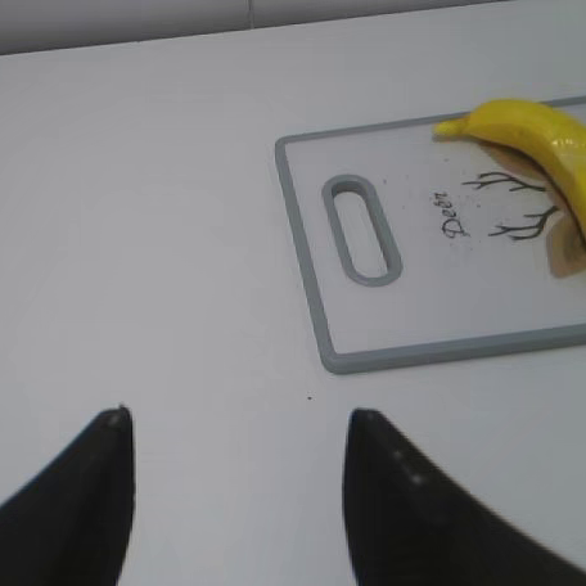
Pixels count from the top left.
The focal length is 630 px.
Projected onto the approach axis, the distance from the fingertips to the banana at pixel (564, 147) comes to 35 centimeters.
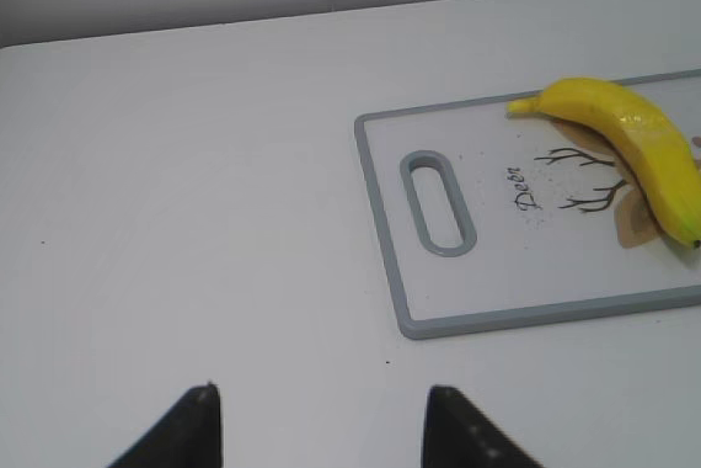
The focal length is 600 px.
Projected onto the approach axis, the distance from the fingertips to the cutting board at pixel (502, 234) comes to 31 centimeters.
